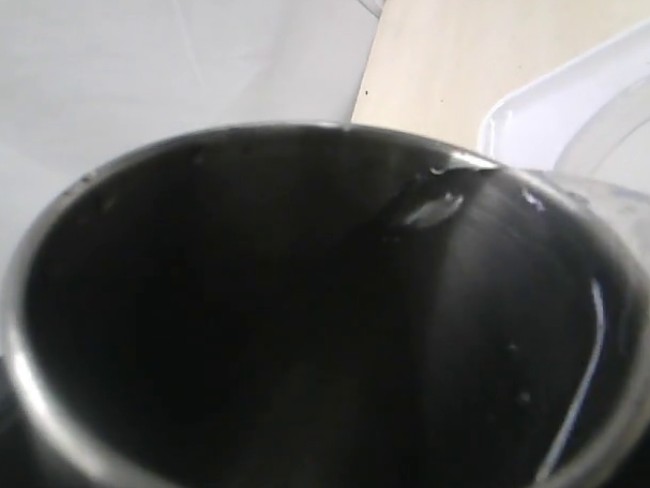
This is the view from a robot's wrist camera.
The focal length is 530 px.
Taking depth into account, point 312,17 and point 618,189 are 50.4cm apart.
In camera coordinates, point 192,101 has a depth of 55.5cm.
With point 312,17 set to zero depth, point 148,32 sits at -15.2cm.
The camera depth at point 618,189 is 31.4cm.
